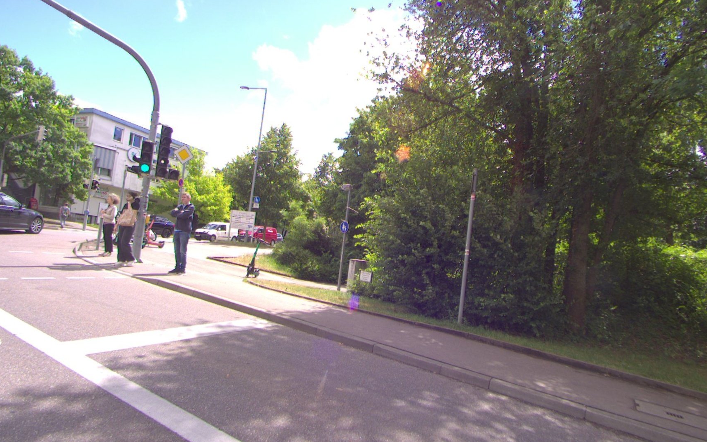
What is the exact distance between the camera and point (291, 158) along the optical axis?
28874mm

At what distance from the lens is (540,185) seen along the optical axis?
34.1 ft

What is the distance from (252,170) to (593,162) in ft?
74.0

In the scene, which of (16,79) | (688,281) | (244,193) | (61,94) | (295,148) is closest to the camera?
(688,281)

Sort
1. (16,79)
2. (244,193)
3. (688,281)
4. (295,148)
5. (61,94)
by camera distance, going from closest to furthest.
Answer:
(688,281) < (244,193) < (295,148) < (16,79) < (61,94)

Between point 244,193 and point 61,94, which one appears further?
point 61,94

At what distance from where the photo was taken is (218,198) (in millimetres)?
46276

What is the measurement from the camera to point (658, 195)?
1000 cm

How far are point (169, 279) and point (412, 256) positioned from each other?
538 centimetres

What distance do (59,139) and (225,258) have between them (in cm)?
2424

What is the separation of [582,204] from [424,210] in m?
3.27

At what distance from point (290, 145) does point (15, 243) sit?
18.2 metres

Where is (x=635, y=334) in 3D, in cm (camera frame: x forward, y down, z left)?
(944, 259, -673)

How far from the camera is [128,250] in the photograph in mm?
10006

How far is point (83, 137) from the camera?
118ft

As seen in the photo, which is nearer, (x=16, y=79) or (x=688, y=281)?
(x=688, y=281)

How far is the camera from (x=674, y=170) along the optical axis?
877 centimetres

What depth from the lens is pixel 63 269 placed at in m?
8.90

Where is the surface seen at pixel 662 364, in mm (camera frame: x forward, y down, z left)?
(6891, 2417, -5393)

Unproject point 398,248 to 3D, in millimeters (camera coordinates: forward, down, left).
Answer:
(8865, 577, -986)

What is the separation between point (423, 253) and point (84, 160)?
3575cm

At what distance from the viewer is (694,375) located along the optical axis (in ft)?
21.2

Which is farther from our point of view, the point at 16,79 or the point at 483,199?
the point at 16,79
